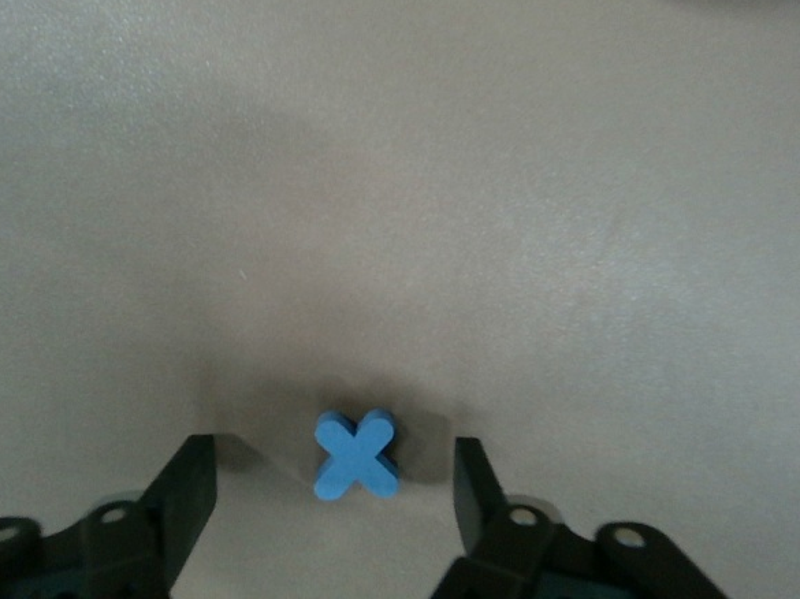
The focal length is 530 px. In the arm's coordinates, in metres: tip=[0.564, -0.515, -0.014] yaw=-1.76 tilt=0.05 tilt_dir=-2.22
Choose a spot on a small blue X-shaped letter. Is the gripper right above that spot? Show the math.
Small blue X-shaped letter: at (354, 447)
Going straight down, the gripper lands at: (333, 477)
Gap right in the picture: about 0.006 m
Gap up in the picture: about 0.015 m
Picture right, in the arm's axes = (cos(yaw), sin(yaw)) = (cos(-1.76), sin(-1.76)) = (-0.188, -0.982)
Picture up, in the arm's axes = (-sin(yaw), cos(yaw)) = (0.982, -0.188)
Move = gap right * picture right + gap up * picture up = 0.006 * (-0.188, -0.982) + 0.015 * (0.982, -0.188) = (0.014, -0.009) m
Target = tip + move = (0.564, -0.515) + (0.014, -0.009) = (0.578, -0.524) m
Distance to move = sqrt(0.014^2 + (-0.009)^2) = 0.017 m
Lined up (within 0.02 m)? 0.017 < 0.02, so yes
